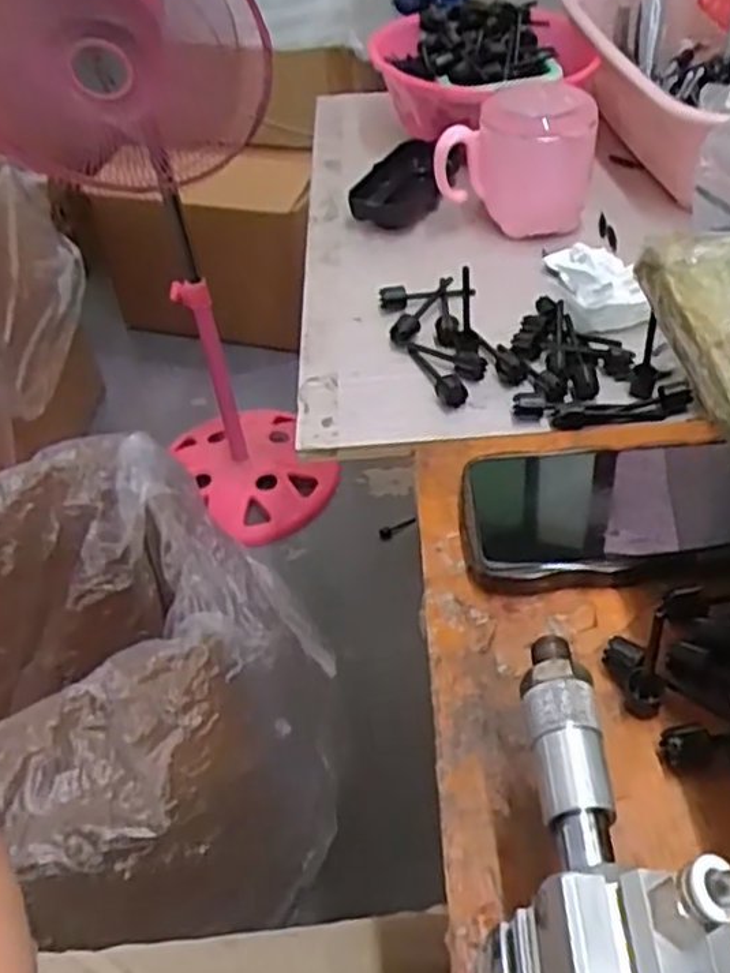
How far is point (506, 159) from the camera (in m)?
0.59
